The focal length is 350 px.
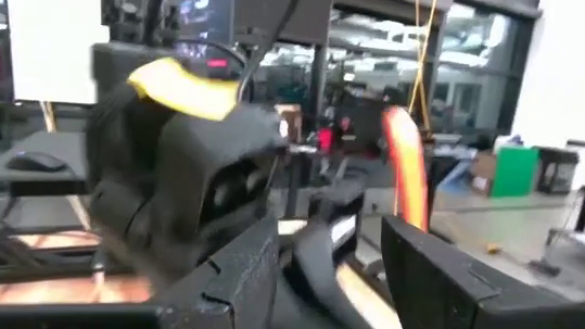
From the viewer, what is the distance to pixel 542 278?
2412mm

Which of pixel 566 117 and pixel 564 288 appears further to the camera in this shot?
pixel 566 117

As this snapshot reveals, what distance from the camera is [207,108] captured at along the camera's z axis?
15.9 centimetres

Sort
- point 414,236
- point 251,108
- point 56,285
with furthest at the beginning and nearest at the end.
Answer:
point 56,285
point 251,108
point 414,236

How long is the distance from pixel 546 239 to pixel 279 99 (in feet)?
9.351

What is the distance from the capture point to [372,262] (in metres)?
0.611

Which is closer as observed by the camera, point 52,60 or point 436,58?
point 52,60

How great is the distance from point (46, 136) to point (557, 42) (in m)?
5.085

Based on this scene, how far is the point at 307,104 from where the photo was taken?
3635mm

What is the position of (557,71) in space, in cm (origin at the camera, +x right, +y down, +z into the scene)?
(314.7, -110.9, 405.5)

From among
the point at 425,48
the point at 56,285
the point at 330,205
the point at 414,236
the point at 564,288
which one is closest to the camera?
the point at 414,236

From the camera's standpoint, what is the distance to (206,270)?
68 mm

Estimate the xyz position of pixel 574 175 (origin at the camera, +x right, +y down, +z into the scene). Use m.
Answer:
(3.267, 0.126, 3.933)

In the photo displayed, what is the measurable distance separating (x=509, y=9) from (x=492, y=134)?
5.004 feet

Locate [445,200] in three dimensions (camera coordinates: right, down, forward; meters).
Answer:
(1.803, 0.422, 4.070)

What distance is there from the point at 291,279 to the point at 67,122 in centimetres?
307.4

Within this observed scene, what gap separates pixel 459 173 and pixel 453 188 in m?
0.213

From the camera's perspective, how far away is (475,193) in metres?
4.324

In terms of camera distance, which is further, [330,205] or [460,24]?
[460,24]

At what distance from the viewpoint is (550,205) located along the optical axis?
4.174 metres

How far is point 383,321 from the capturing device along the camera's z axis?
497 mm

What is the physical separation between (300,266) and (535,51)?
17.436 feet

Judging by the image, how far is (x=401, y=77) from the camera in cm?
386.2
